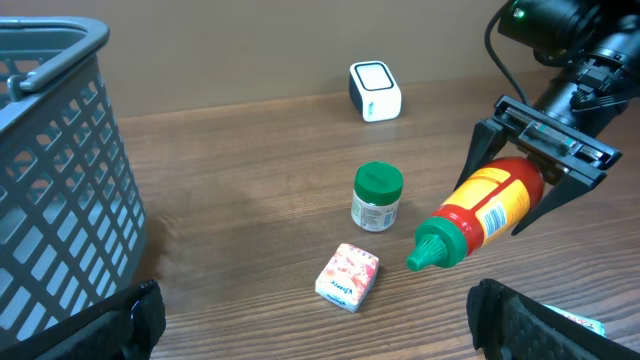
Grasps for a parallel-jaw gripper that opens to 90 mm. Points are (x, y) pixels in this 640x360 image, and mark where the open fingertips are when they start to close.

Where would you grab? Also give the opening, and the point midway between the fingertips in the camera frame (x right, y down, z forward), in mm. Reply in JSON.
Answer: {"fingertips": [[347, 188], [407, 197]], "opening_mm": 86, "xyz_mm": [79, 17, 466]}

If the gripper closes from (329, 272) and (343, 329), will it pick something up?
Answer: No

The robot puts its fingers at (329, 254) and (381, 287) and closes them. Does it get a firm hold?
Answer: Yes

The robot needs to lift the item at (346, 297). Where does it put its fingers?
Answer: [[321, 265], [376, 295]]

